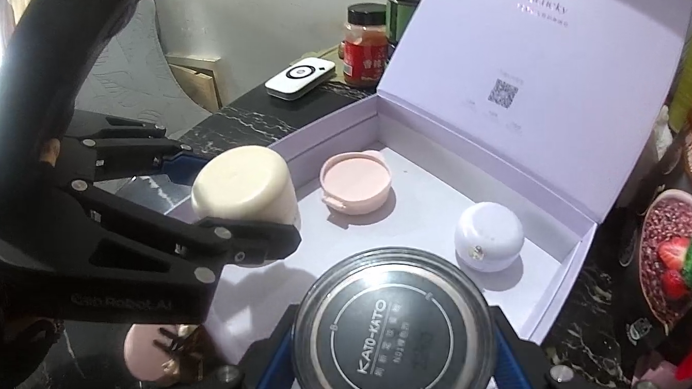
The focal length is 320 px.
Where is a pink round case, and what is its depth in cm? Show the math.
Location: (356, 182)
Endpoints: (321, 188), (391, 179)
Span in pixels = sqrt((391 - 321)**2 + (188 - 179)**2) = 71 px
Real span ~ 5.7 cm
Depth = focal length * real span / span in pixels = 320 * 5.7 / 71 = 25.7 cm
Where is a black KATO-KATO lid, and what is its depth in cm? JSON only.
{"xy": [393, 360], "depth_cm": 9.0}
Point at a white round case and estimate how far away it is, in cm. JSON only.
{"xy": [490, 236], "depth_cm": 20.6}
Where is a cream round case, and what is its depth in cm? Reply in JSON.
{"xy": [244, 190], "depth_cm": 13.3}
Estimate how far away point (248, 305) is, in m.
0.203
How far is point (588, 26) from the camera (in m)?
0.168
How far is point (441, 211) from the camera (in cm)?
26.4
